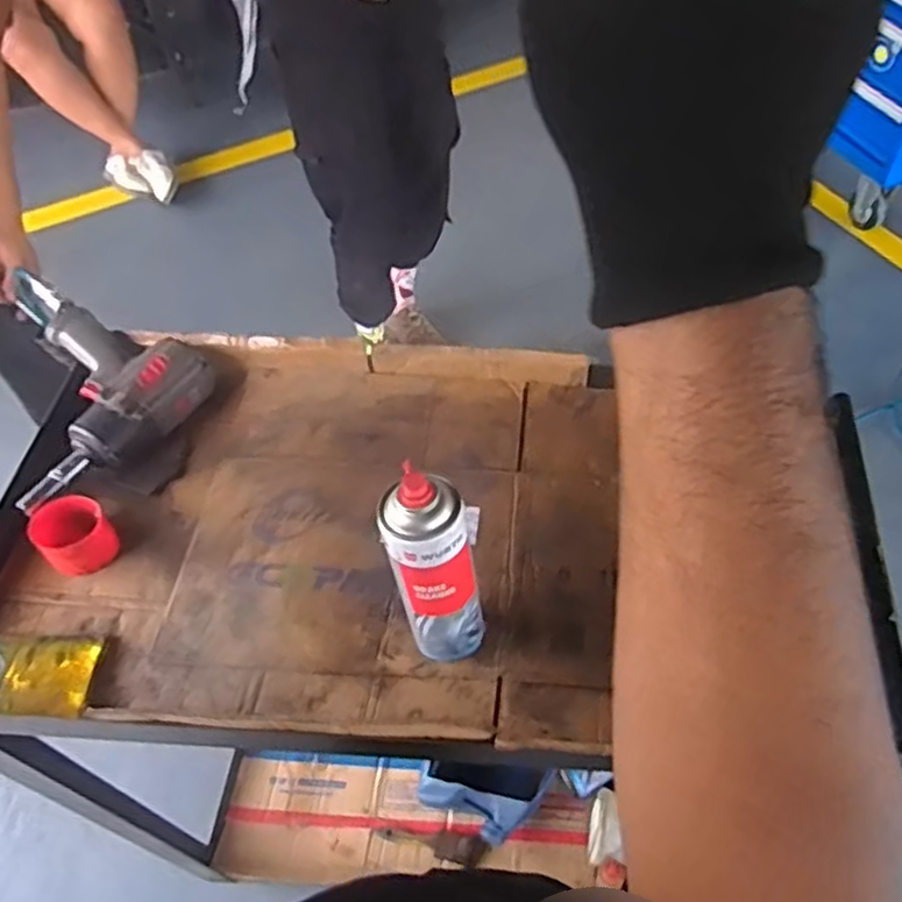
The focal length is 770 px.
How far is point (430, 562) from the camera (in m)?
0.609
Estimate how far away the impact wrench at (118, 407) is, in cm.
85.4
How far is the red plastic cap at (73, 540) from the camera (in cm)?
78.2
